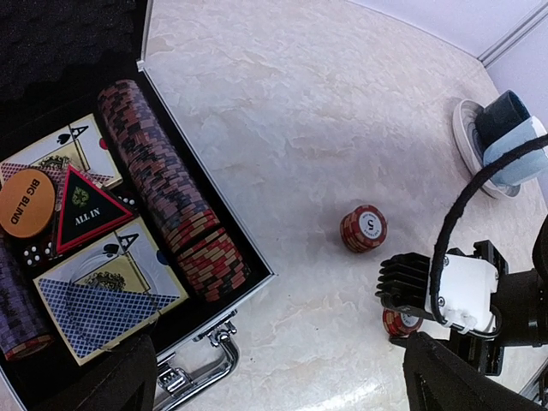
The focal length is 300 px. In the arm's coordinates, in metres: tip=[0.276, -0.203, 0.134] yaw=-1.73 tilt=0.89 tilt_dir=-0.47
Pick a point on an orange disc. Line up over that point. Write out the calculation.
Orange disc: at (27, 194)
Going straight down, the gripper lands at: (223, 339)
Error right in the image: about -0.145 m
Error up in the image: about 0.082 m
Image right, in the arm's axes = (cos(yaw), sin(yaw)) = (cos(-1.73), sin(-1.73)) = (-0.159, -0.987)
Image up, in the arm's axes = (-sin(yaw), cos(yaw)) = (0.987, -0.159)
Move = error right * image right + error up * image up = -0.145 * (-0.159, -0.987) + 0.082 * (0.987, -0.159) = (0.104, 0.130) m
New position = tip + move = (0.276, -0.203) + (0.104, 0.130) = (0.380, -0.073) m
Distance to move = sqrt(0.104^2 + 0.130^2) = 0.166 m
Lined up before the move (within 0.02 m)? 0.166 >= 0.02, so no
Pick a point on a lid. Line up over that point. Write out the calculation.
Lid: at (60, 44)
Going straight down, the gripper lands at: (223, 339)
Error right in the image: about -0.141 m
Error up in the image: about 0.177 m
Image right, in the arm's axes = (cos(yaw), sin(yaw)) = (cos(-1.73), sin(-1.73)) = (-0.159, -0.987)
Image up, in the arm's axes = (-sin(yaw), cos(yaw)) = (0.987, -0.159)
Move = error right * image right + error up * image up = -0.141 * (-0.159, -0.987) + 0.177 * (0.987, -0.159) = (0.197, 0.111) m
New position = tip + move = (0.276, -0.203) + (0.197, 0.111) = (0.473, -0.092) m
Distance to move = sqrt(0.197^2 + 0.111^2) = 0.226 m
Lined up before the move (within 0.02 m)? 0.226 >= 0.02, so no
